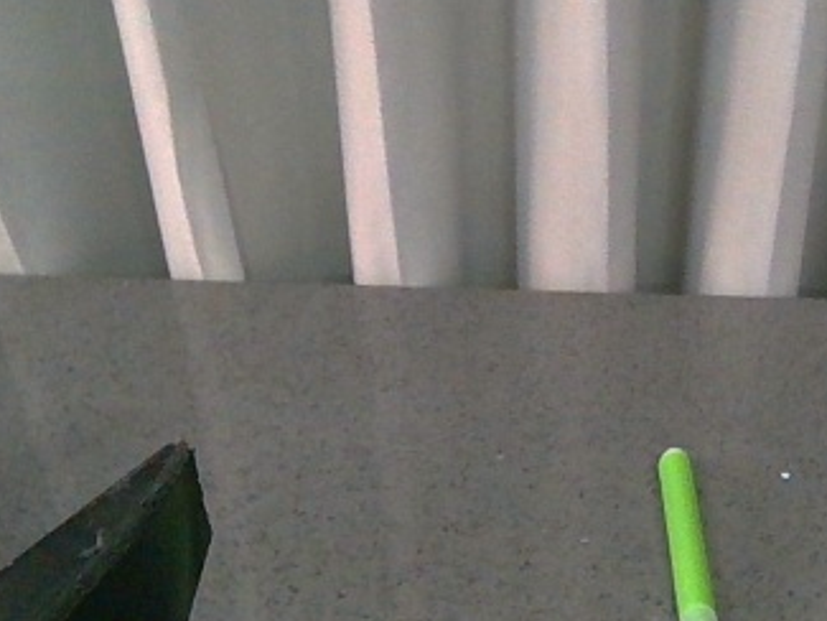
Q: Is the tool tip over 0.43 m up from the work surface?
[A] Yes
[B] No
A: [B]
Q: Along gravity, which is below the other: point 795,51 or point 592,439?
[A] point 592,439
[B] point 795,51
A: [A]
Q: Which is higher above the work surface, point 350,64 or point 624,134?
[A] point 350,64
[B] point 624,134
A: [A]
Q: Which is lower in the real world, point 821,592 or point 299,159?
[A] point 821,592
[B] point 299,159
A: [A]
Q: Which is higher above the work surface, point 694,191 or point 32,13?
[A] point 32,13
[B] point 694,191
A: [A]
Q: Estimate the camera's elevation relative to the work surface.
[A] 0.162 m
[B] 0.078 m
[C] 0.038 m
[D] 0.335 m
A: [D]
